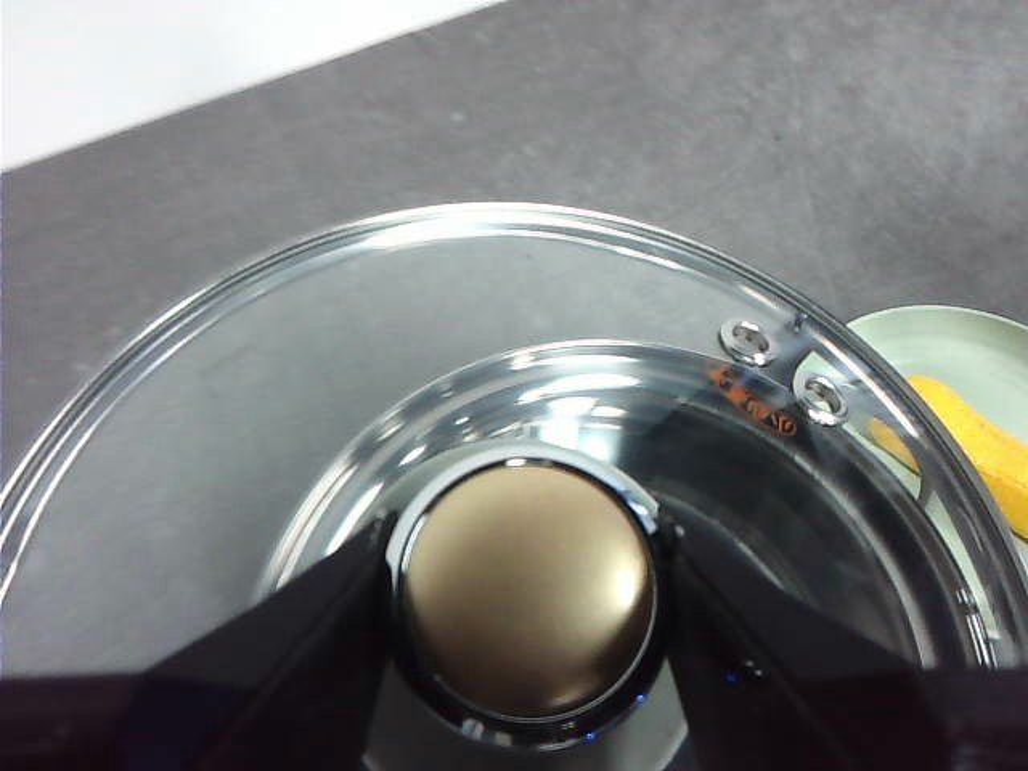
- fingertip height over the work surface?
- approx. 254 millimeters
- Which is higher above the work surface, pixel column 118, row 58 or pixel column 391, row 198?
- pixel column 118, row 58
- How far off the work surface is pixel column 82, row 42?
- approx. 82 millimeters
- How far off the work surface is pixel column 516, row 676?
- approx. 273 millimeters
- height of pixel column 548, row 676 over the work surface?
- approx. 273 millimeters
